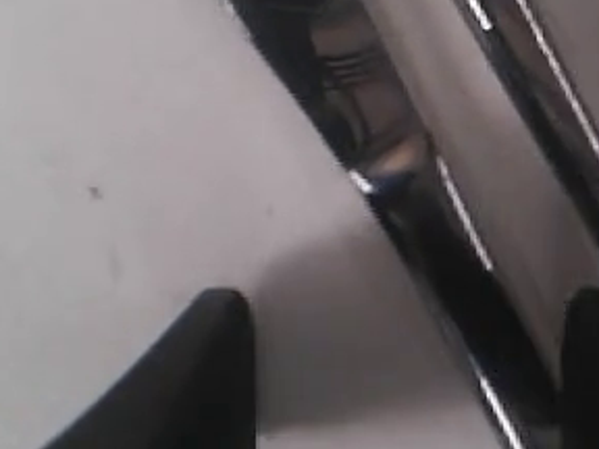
How far is the point at [217, 418] to the point at [381, 82], in inches? Return JSON.
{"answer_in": 1.8}
Need depth of the point at [381, 82] from the camera. (in inches) Return JSON.
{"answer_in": 4.9}
Taking the point at [217, 418] as the reference, how far behind it is the point at [568, 53] in depth, in inches? Return JSON.
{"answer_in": 0.9}
Distance of the point at [125, 32] from the lens, in inches? Return JSON.
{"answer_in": 4.7}
Find the depth of the point at [3, 356]. (in inches) Return JSON.
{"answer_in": 5.0}
